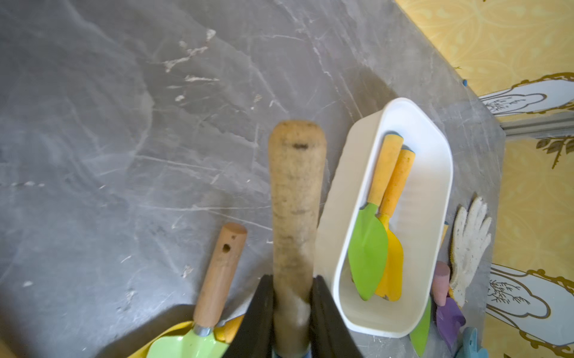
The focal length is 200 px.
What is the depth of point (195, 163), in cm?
18.9
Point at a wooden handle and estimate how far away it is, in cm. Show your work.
Position in the image: (230, 244)
Edge pixels: (207, 270), (232, 279)
Apparent size = √((232 - 207)² + (279 - 270)²) = 27 px
Actual size ≈ 2.2 cm
Depth = focal length × actual size / apparent size = 200 × 2.2 / 27 = 16.3 cm
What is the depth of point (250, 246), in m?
0.214
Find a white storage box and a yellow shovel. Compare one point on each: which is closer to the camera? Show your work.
White storage box: at (377, 316), depth ≈ 22.9 cm
Yellow shovel: at (389, 288), depth ≈ 25.6 cm
Comparison: 22.9 < 25.6
Closer: white storage box
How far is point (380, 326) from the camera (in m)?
0.216
